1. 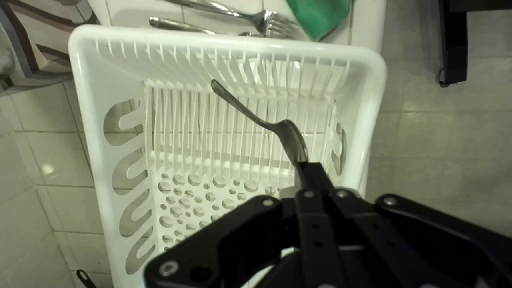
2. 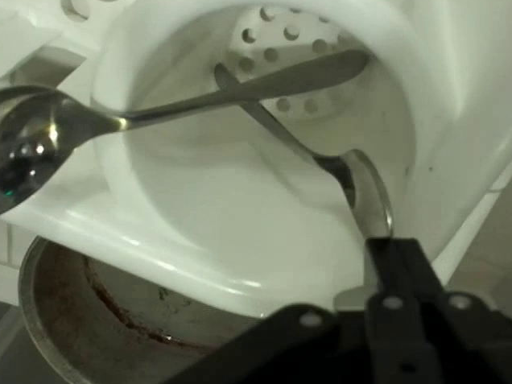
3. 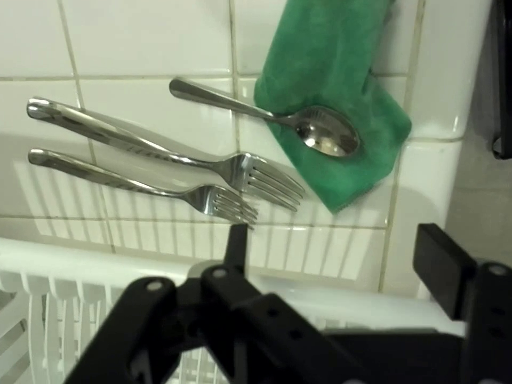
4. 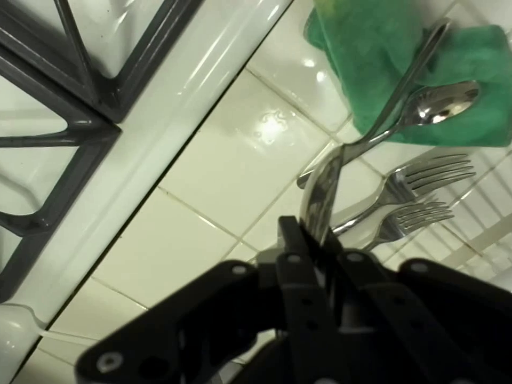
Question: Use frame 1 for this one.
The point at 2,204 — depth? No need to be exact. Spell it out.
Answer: fifty-one centimetres

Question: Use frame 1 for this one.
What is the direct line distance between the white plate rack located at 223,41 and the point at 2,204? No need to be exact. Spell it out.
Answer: fifty-one centimetres

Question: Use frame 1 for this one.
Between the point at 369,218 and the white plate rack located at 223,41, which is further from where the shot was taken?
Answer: the white plate rack located at 223,41

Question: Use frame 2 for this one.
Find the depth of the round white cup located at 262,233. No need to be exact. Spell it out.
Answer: twenty-three centimetres

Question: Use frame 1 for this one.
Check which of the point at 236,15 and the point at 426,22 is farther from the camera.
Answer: the point at 426,22

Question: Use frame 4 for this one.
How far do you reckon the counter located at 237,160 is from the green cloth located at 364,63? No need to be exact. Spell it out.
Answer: eleven centimetres

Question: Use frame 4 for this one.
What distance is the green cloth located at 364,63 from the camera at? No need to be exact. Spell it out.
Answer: twenty-three centimetres

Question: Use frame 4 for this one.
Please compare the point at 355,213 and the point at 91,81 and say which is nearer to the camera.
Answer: the point at 91,81

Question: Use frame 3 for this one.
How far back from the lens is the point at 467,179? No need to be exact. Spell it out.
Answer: one hundred twenty-two centimetres

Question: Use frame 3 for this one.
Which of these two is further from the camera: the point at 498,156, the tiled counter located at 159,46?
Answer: the point at 498,156

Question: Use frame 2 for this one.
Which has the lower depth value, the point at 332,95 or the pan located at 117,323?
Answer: the point at 332,95

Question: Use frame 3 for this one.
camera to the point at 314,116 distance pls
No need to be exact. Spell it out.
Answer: twenty-four centimetres

